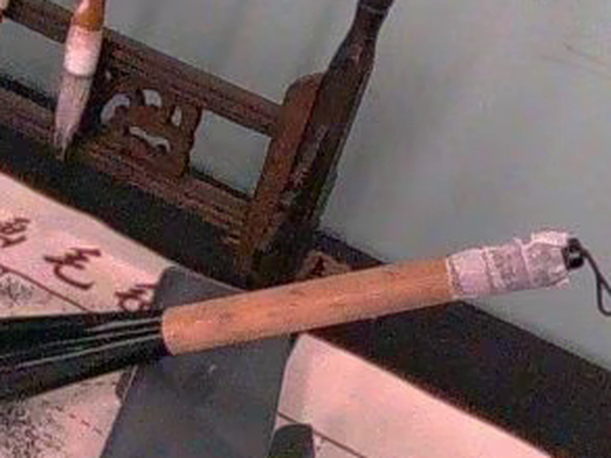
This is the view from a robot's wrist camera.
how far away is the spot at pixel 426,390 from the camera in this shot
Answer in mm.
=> That's 367mm.
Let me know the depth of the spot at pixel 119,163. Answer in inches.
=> Maybe 13.9in.
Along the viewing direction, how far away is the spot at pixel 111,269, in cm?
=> That's 38.2cm.
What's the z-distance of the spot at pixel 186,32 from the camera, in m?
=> It's about 0.460m away.
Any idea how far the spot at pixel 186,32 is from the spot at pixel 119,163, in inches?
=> 5.3in or so.
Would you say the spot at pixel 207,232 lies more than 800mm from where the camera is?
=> No.
